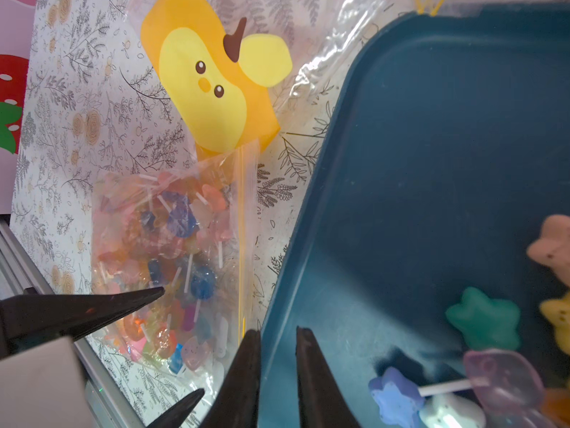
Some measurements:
<question>The ziploc bag at 173,221 is on the left or the right of the end effector?</question>
<answer>left</answer>
<question>The blue tray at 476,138, left or right of the fingertips, and how much? (Unit: inches)</question>
<answer>right: 3.5 inches</answer>
<question>How far away does the blue tray sit from the point where this was shot? (Unit: inches)</question>
<answer>4.3 inches</answer>
